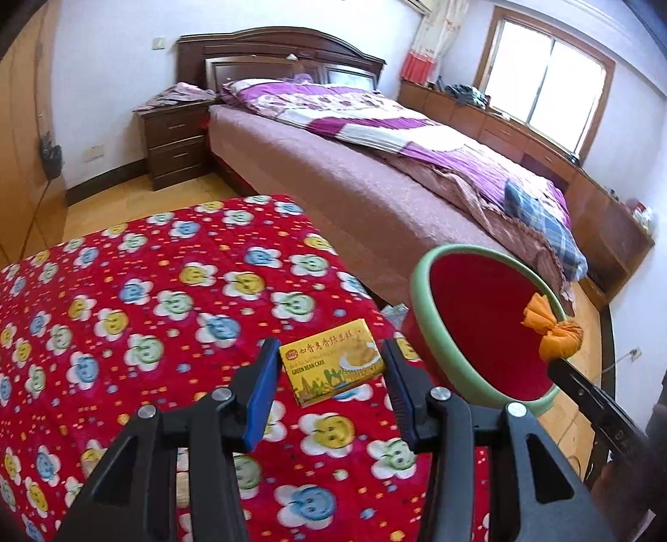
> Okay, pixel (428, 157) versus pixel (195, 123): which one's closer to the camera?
Pixel (428, 157).
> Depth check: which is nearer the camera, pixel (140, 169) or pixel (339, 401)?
Pixel (339, 401).
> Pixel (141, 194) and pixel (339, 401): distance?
Approx. 1.70 meters.
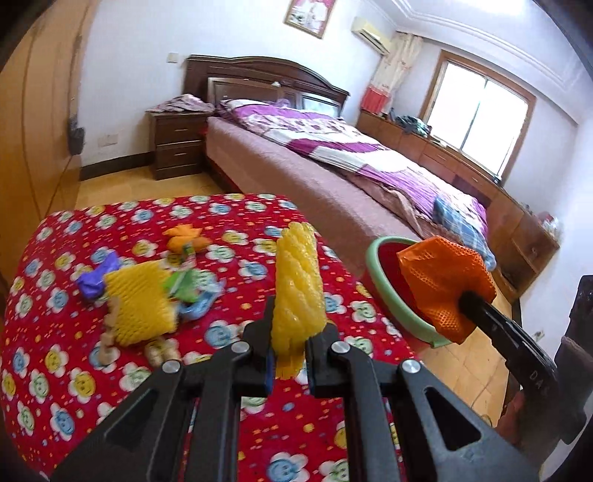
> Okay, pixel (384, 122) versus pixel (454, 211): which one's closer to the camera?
Pixel (454, 211).
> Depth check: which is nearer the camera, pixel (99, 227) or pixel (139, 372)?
Pixel (139, 372).
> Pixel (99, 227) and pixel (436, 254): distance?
Approx. 0.46 meters.
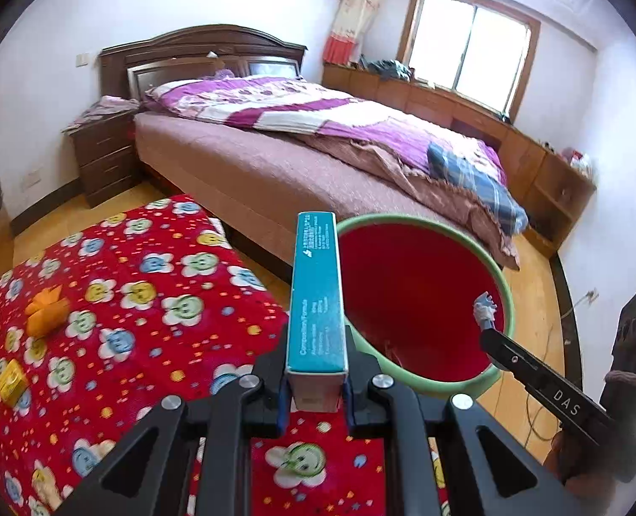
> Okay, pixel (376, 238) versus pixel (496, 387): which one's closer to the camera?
Pixel (376, 238).
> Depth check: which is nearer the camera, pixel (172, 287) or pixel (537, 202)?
Pixel (172, 287).
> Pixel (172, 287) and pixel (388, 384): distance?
Approx. 0.22 meters.
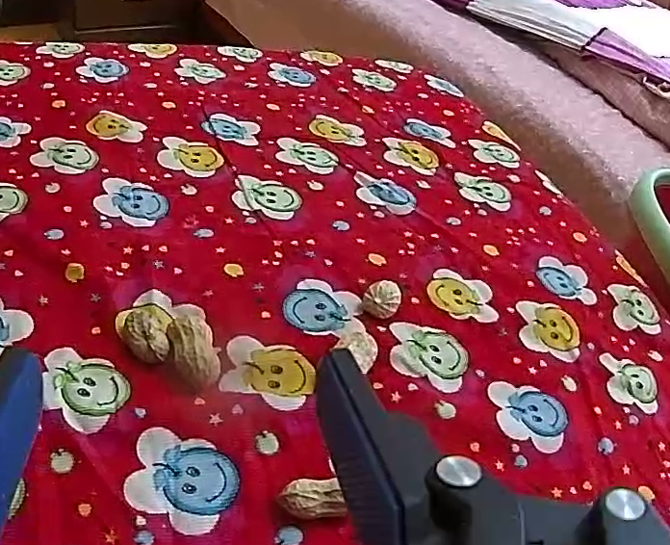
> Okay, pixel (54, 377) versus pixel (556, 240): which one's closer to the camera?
Pixel (54, 377).
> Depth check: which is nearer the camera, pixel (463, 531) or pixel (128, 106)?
Pixel (463, 531).
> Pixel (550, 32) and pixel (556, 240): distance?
Approx. 0.85 meters.
